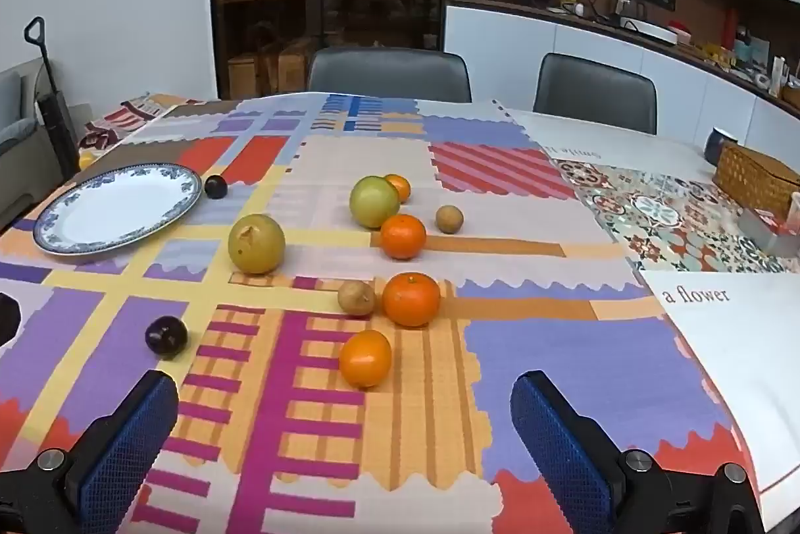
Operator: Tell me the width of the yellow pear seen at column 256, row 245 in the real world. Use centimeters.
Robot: 4.7 cm
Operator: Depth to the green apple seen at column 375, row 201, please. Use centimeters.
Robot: 37.0 cm
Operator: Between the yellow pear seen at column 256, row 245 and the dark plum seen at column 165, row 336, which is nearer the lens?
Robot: the dark plum
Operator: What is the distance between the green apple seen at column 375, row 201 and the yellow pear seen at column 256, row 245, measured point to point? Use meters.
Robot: 0.120 m
